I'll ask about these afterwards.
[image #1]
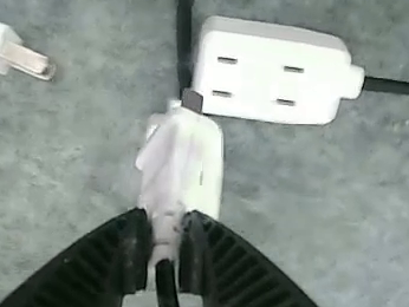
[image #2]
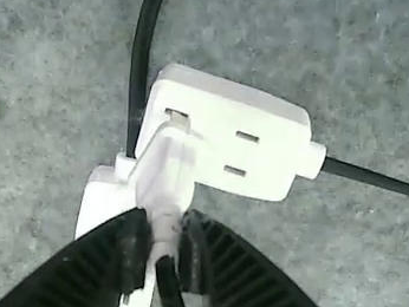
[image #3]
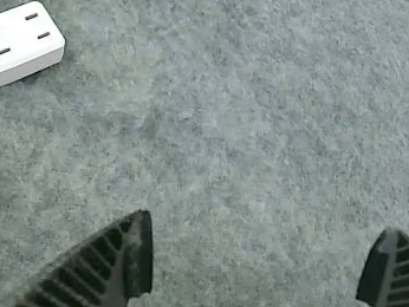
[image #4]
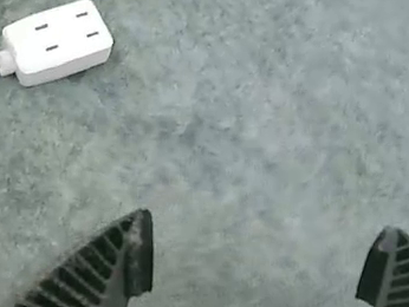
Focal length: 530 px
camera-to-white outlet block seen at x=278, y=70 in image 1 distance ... 7.0 in
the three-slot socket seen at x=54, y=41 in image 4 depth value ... 10.1 in
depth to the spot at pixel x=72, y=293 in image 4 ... 3.8 in
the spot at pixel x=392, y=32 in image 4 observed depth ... 16.3 in
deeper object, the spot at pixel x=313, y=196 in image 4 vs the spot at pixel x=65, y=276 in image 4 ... the spot at pixel x=313, y=196 in image 4
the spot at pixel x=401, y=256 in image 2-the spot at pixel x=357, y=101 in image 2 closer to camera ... the spot at pixel x=357, y=101 in image 2
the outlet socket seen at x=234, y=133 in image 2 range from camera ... 6.4 in
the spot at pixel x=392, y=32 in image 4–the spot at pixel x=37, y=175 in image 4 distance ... 11.6 in
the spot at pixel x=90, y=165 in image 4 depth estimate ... 10.6 in
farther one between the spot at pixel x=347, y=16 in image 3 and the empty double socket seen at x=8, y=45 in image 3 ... the spot at pixel x=347, y=16 in image 3
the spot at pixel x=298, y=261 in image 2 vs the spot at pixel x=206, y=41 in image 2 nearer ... the spot at pixel x=206, y=41 in image 2
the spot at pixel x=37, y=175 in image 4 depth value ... 10.1 in
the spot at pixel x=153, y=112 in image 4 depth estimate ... 11.6 in
